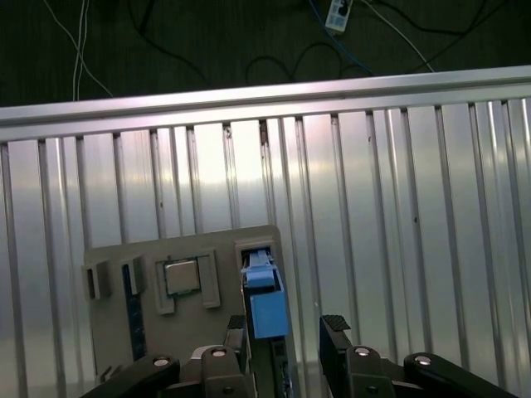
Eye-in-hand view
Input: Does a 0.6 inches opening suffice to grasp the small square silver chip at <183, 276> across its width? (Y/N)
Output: N
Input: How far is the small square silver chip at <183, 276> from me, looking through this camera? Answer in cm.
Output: approximately 33.8 centimeters
